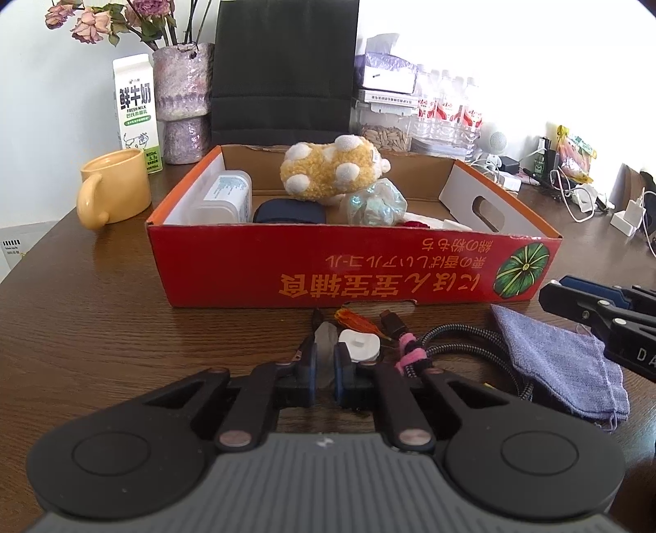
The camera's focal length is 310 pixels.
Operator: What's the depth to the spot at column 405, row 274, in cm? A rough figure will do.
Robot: approx. 21 centimeters
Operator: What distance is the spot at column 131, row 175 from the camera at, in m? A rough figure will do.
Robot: approx. 0.31 meters
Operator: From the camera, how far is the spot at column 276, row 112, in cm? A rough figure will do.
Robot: approx. 49 centimeters
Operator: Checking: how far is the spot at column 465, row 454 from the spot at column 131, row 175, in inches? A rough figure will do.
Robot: approx. 16 inches
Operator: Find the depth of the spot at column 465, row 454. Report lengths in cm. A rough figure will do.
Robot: approx. 5 centimeters
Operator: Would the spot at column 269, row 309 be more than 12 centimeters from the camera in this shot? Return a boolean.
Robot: true
